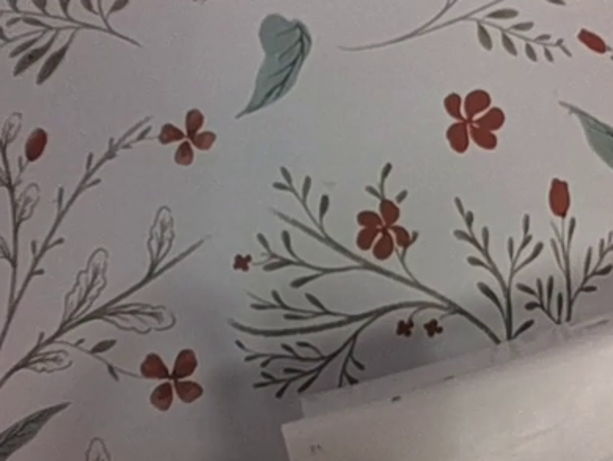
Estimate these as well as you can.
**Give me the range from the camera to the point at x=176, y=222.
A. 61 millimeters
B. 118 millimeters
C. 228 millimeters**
B. 118 millimeters

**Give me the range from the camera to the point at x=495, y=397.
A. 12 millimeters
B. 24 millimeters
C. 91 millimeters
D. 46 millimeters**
C. 91 millimeters

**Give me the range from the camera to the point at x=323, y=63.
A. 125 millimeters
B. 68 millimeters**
A. 125 millimeters

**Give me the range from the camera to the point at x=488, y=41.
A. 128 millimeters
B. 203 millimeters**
A. 128 millimeters

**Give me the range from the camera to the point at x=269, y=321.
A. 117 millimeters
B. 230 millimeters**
A. 117 millimeters

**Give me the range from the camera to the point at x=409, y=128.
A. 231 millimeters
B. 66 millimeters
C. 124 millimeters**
C. 124 millimeters

